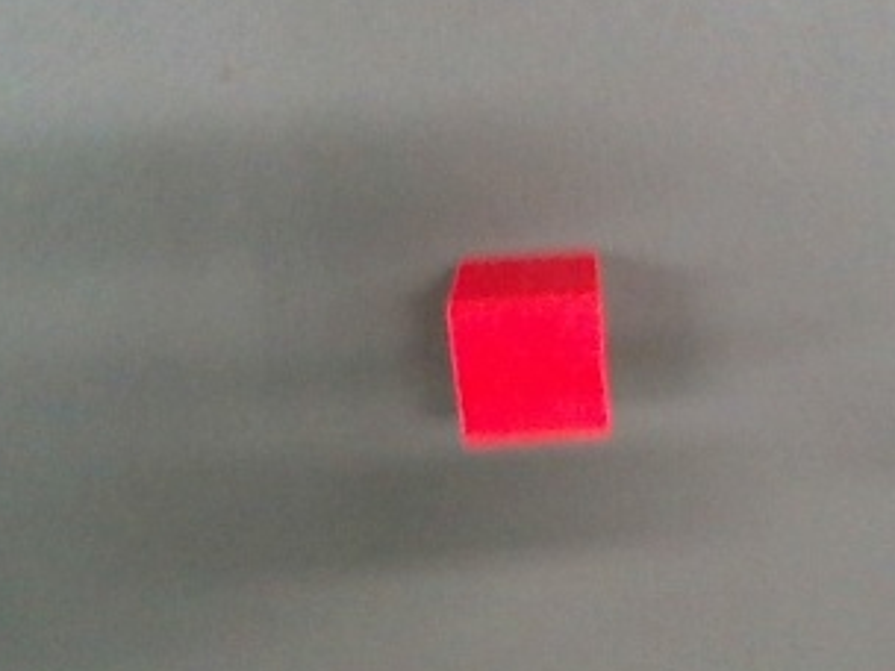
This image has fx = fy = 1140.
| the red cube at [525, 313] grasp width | 33 mm |
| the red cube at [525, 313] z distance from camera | 245 mm |
